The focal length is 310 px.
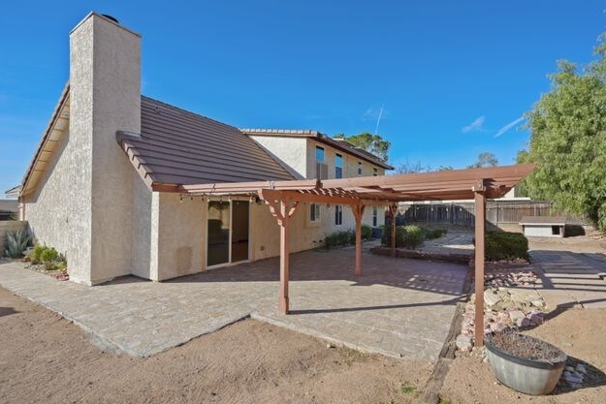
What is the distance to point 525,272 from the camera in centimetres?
944

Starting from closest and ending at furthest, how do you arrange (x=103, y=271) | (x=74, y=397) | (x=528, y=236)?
1. (x=74, y=397)
2. (x=103, y=271)
3. (x=528, y=236)

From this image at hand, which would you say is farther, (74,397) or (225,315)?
(225,315)

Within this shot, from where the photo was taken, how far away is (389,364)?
4.22 metres

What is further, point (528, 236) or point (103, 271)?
point (528, 236)

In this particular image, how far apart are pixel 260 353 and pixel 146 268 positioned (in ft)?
17.8

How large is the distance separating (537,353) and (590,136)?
18.0 metres

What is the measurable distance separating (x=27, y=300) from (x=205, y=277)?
12.8 ft

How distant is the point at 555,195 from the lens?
17270mm

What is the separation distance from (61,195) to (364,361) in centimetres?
1179

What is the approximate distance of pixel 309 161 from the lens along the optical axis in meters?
14.2

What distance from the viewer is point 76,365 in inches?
164

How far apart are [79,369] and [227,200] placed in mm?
6473

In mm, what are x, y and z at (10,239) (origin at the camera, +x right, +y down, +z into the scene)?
(-11455, 1477, 11939)

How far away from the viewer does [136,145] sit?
8.62 meters

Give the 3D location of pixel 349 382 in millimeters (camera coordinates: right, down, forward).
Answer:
(577, 2238, 3820)

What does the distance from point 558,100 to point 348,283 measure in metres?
17.3

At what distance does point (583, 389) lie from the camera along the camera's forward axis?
142 inches

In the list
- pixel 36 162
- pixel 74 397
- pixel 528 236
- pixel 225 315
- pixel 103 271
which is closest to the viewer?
pixel 74 397

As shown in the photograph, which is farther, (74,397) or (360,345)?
(360,345)

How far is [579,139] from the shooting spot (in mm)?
16081

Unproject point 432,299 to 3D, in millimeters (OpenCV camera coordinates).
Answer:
(2986, 2250, 7072)

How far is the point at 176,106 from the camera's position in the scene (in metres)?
13.2
